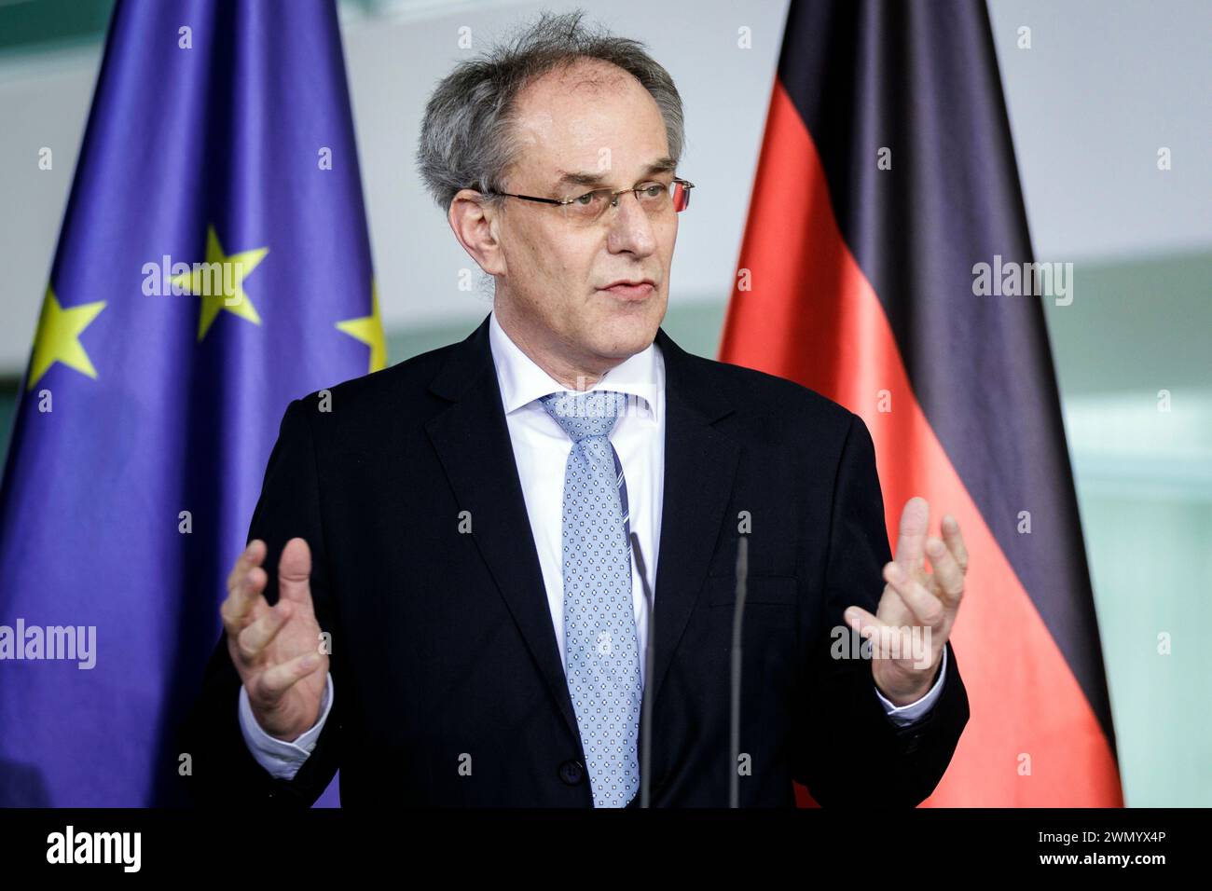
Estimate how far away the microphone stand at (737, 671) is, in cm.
197.9
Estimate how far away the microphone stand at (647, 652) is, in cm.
197.8
